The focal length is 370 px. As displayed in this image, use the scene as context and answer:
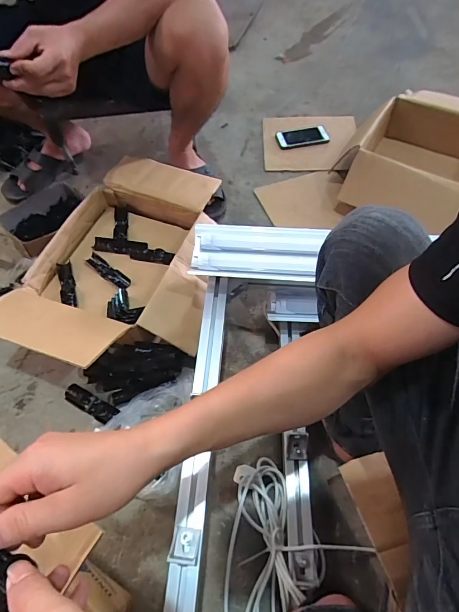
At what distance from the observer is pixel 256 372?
0.360 metres

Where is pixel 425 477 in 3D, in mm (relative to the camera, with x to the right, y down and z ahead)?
(213, 186, 400)

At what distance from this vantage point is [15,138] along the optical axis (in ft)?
4.086

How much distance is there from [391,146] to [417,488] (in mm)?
1041

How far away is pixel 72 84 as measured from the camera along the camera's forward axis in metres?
0.693

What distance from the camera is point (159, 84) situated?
2.945ft

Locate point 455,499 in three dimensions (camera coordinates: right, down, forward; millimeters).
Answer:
(224, 191, 362)

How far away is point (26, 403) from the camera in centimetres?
76.6

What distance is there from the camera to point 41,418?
0.753 meters

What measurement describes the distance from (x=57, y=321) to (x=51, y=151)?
0.709 m

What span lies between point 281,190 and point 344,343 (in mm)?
799

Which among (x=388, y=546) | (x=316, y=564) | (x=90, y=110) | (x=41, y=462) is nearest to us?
(x=41, y=462)

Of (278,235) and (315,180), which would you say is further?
(315,180)

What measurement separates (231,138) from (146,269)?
0.635 meters

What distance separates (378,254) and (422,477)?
0.819ft

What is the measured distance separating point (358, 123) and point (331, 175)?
0.292m

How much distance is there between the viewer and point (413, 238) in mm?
389

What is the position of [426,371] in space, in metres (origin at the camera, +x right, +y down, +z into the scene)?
(0.212, 0.071, 0.394)

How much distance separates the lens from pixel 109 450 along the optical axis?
0.275 m

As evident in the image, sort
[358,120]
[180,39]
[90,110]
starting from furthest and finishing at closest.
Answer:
[358,120] → [90,110] → [180,39]

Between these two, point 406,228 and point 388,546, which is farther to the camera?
point 388,546

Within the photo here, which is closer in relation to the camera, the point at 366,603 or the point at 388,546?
the point at 388,546

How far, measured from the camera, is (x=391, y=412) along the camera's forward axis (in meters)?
0.439
